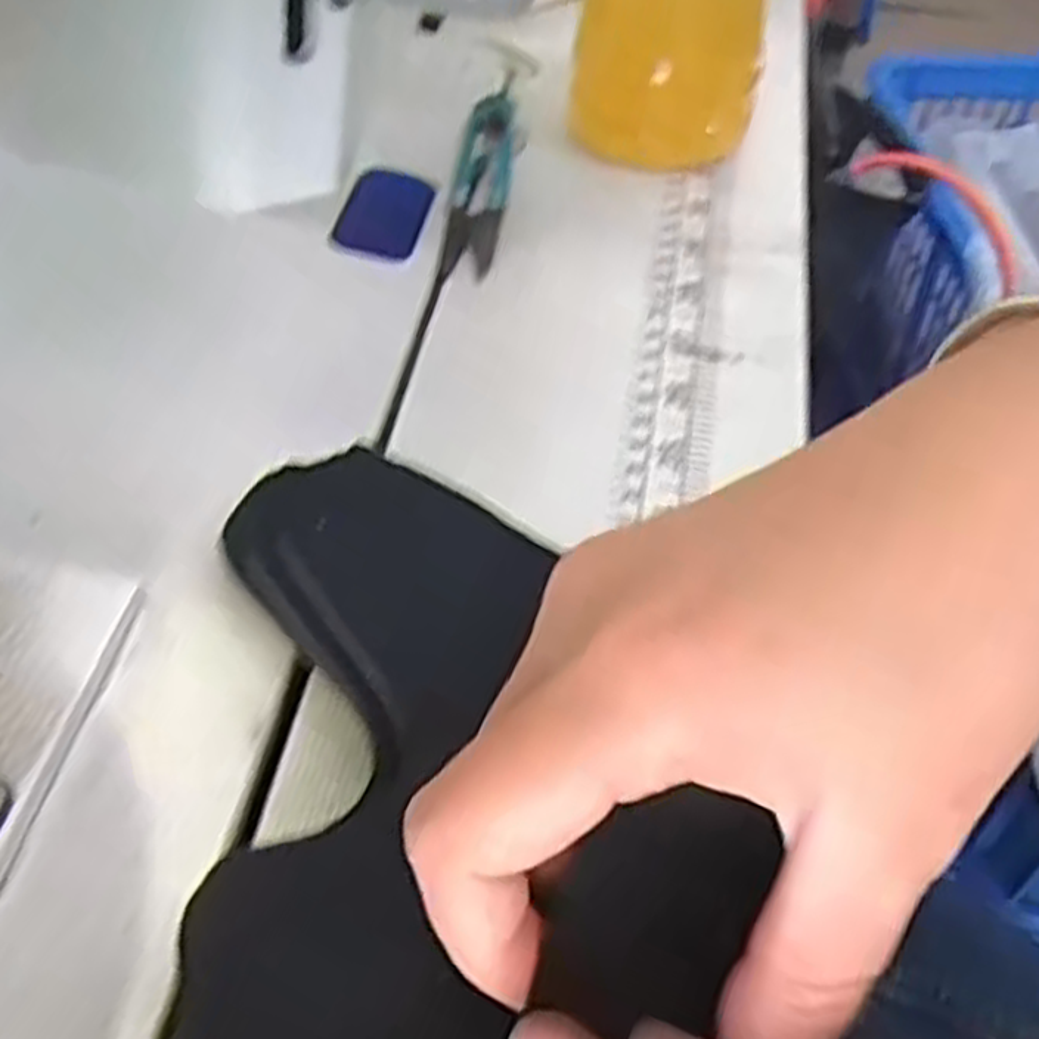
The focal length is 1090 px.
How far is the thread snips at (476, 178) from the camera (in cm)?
39.2
